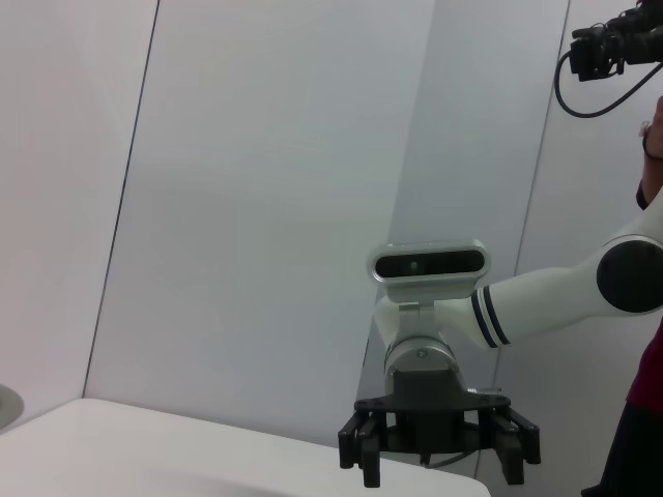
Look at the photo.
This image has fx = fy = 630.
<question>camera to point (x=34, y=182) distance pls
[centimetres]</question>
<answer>70.1 centimetres.</answer>
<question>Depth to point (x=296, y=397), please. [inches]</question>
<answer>36.0 inches.</answer>
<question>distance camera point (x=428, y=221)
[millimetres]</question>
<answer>1473 millimetres.</answer>
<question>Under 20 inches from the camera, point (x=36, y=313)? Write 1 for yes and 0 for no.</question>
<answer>0</answer>
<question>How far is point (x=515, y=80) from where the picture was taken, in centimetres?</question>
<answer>147.6 centimetres.</answer>
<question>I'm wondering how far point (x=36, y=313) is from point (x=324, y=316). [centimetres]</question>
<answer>37.6 centimetres.</answer>
